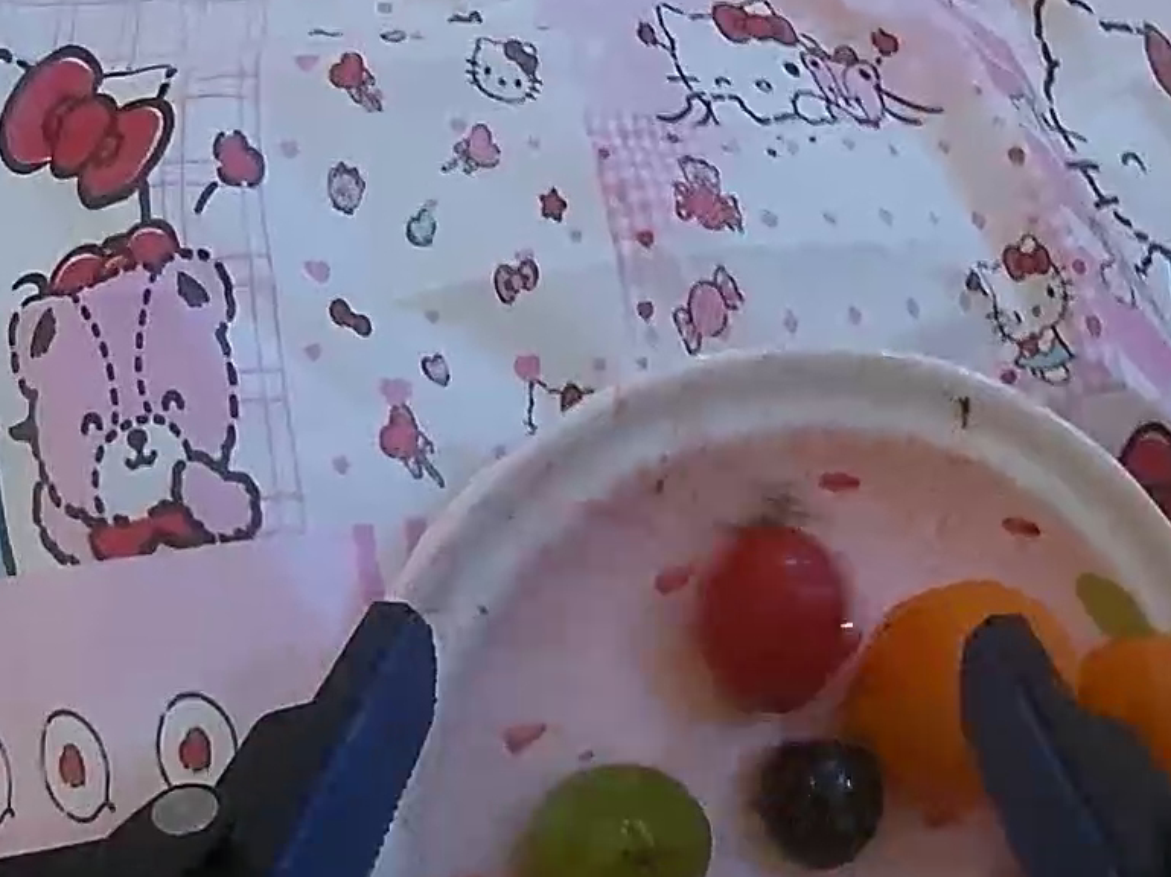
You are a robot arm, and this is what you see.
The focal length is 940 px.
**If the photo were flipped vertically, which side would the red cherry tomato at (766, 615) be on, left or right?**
right

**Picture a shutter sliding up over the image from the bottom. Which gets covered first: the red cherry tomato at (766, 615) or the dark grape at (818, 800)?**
the dark grape

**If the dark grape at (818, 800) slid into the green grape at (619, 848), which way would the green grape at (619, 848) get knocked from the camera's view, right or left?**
left

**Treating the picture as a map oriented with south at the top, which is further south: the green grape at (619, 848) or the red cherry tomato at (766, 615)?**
the red cherry tomato

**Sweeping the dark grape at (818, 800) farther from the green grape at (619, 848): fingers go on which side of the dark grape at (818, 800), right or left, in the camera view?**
left

